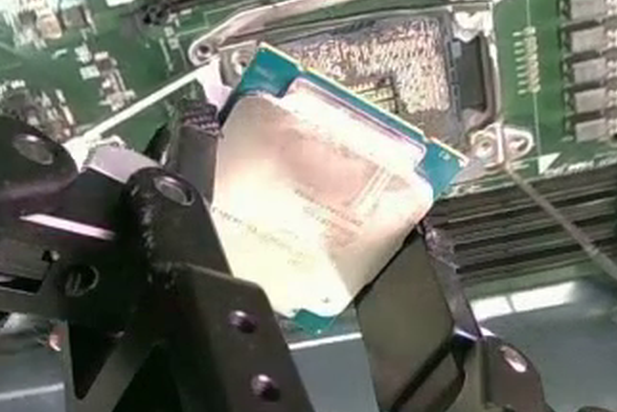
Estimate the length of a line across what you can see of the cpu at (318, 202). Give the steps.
Real span ≈ 4.1 cm
Edge pixels: (217, 143), (397, 249)
Span in the image = √((397 - 217)² + (249 - 143)²) = 209 px
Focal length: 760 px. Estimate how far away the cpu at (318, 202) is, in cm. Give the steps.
Distance = focal length × real span / span in the image = 760 × 4.1 / 209 = 14.9 cm
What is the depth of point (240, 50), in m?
0.237
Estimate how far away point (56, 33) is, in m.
0.239
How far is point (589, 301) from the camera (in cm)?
28.3
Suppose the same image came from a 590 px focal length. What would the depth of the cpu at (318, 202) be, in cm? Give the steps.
Distance = focal length × real span / span in the image = 590 × 4.1 / 209 = 11.6 cm
